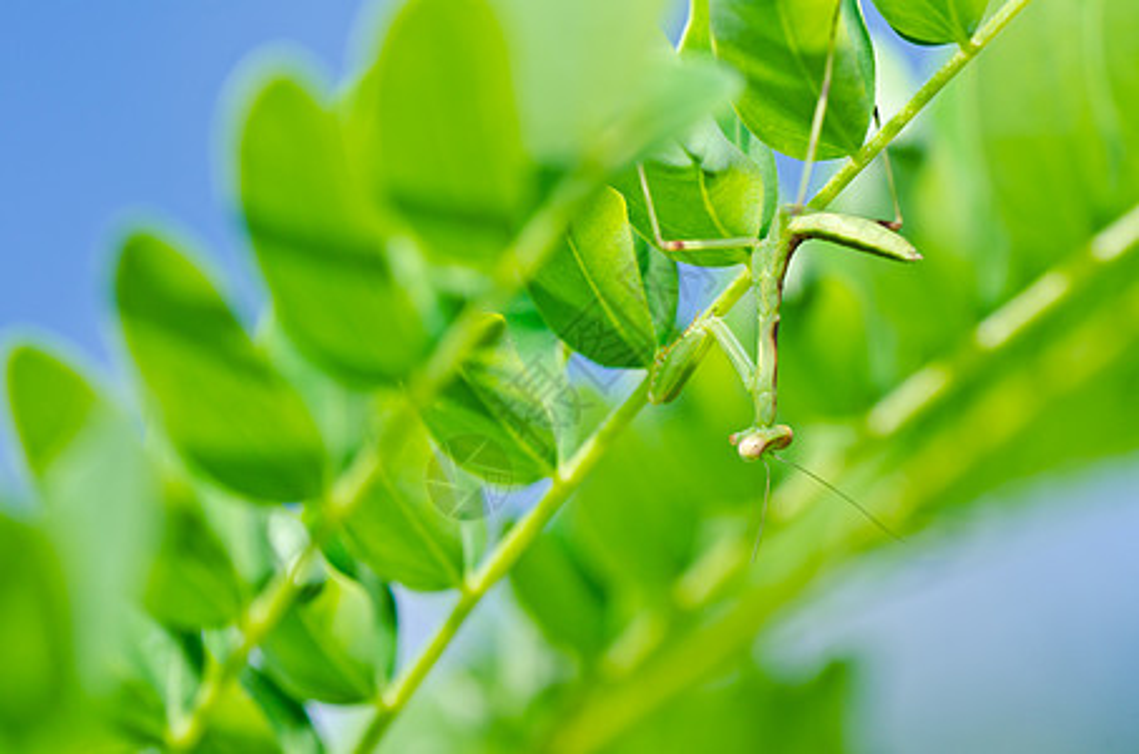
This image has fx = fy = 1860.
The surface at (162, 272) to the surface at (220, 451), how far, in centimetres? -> 1.7
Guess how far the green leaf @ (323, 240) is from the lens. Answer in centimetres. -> 15.8
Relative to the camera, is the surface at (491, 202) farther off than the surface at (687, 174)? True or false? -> False
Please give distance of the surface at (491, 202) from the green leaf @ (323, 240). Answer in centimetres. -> 1.6
